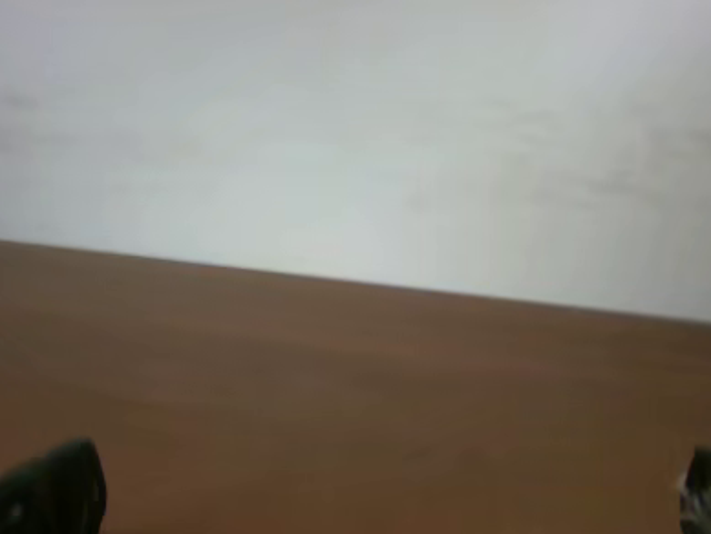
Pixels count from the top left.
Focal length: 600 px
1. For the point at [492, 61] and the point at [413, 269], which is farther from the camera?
the point at [413, 269]
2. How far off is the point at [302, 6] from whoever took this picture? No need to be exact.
about 57 cm
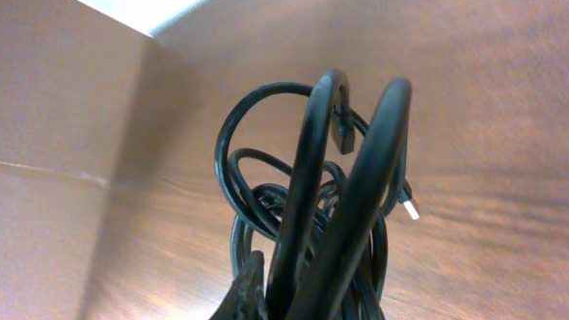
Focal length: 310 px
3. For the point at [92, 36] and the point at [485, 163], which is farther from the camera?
the point at [92, 36]
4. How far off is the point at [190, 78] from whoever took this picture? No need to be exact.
about 62 cm
